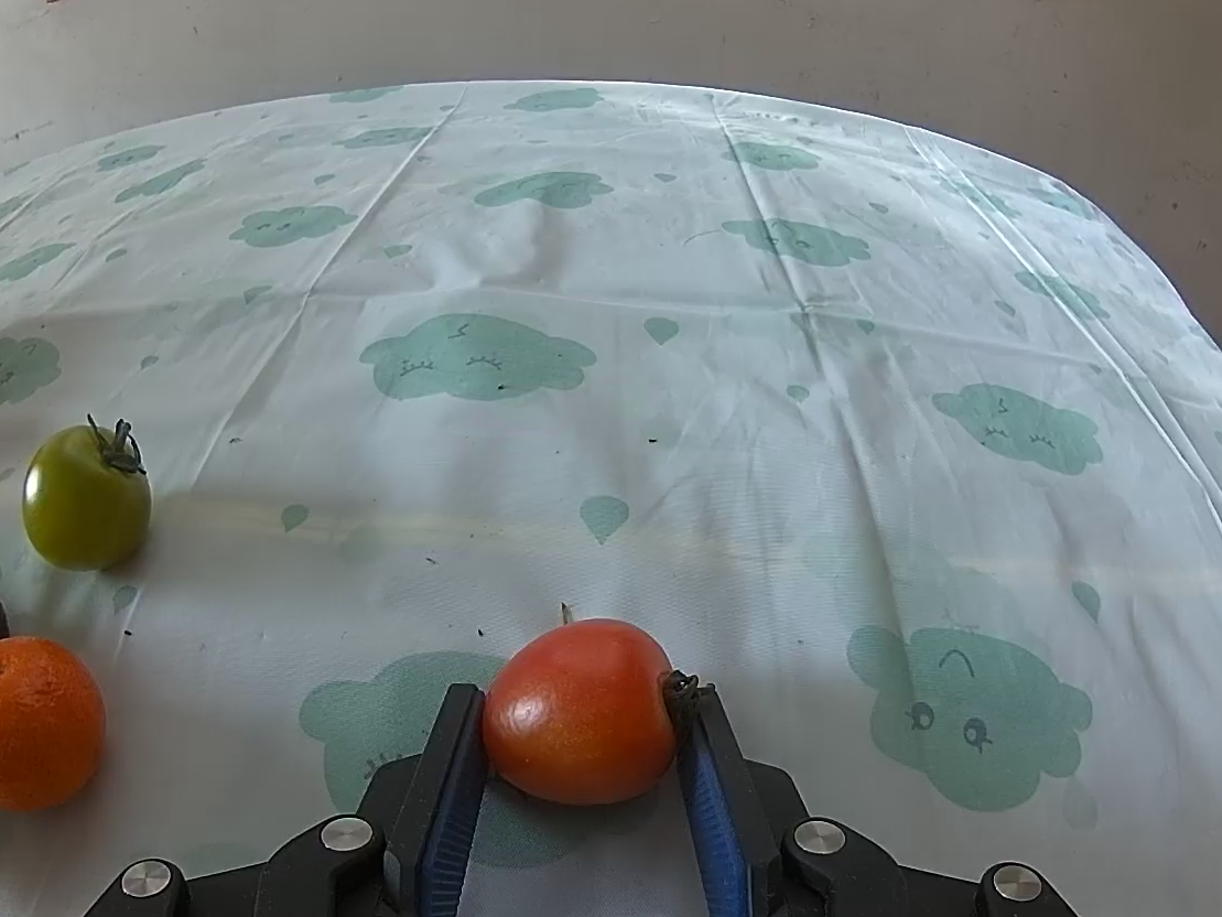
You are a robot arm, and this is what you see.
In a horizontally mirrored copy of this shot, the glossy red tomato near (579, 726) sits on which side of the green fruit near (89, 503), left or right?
left
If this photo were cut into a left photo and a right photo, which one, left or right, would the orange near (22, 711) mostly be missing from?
right
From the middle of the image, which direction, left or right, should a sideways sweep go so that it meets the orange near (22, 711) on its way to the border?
left
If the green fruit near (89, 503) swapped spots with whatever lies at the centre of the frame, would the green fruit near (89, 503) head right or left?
right
